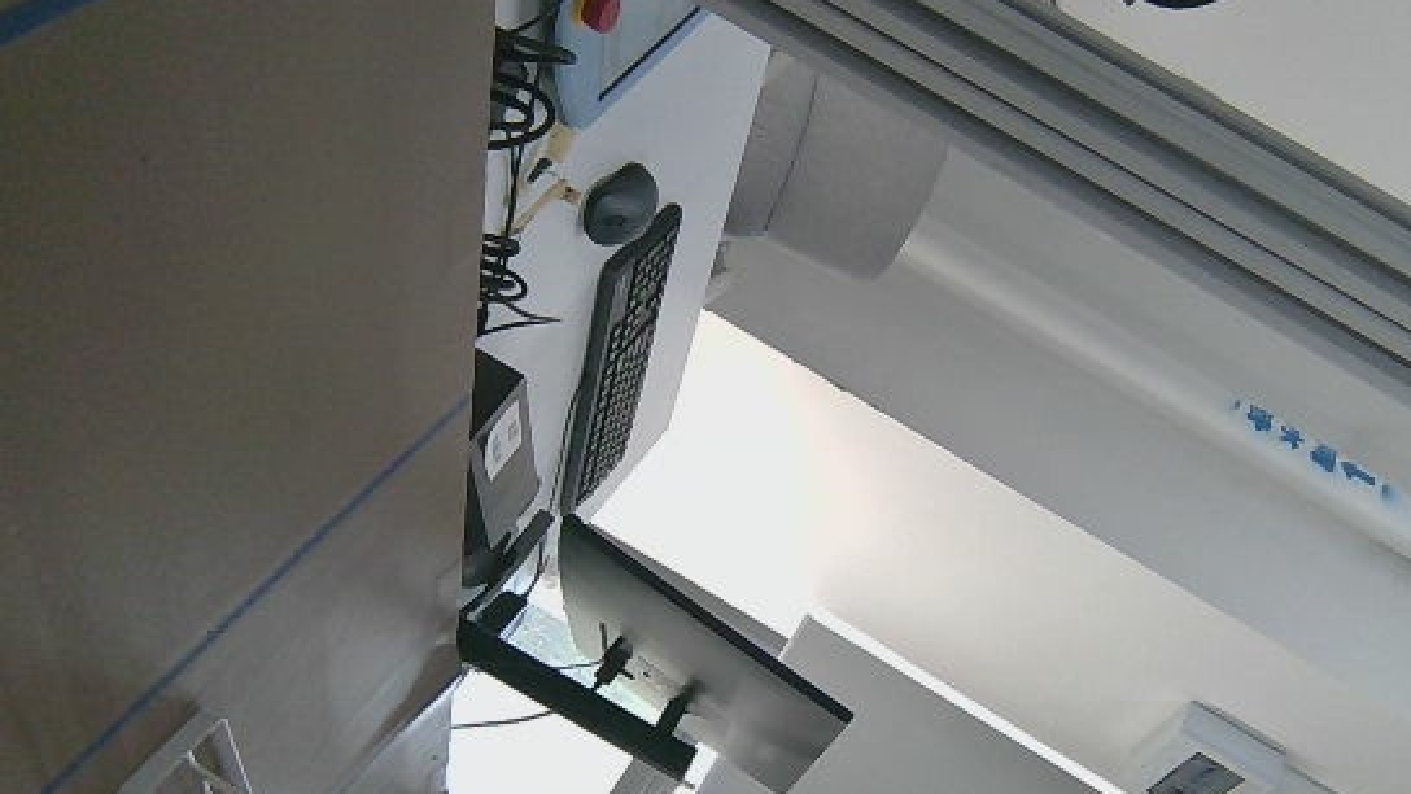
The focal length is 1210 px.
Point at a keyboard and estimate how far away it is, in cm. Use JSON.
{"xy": [636, 273], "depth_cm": 126.4}
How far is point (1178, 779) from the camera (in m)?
2.73
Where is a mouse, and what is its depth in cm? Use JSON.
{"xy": [618, 208], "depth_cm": 110.7}
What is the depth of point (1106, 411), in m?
2.56
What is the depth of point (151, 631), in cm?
61.1
